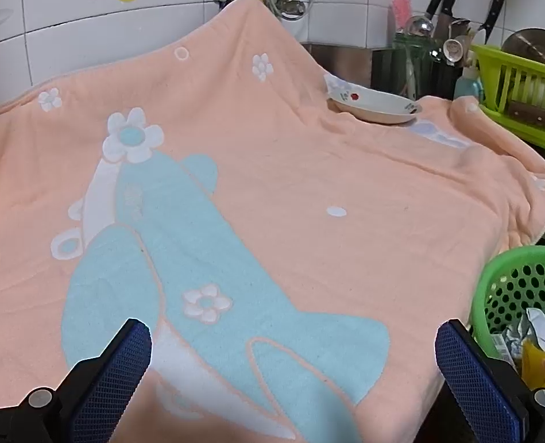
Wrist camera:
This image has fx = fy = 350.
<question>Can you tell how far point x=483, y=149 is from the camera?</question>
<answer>~0.482 m</answer>
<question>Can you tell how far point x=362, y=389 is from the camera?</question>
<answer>~0.197 m</answer>
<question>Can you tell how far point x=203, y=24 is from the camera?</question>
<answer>~0.567 m</answer>
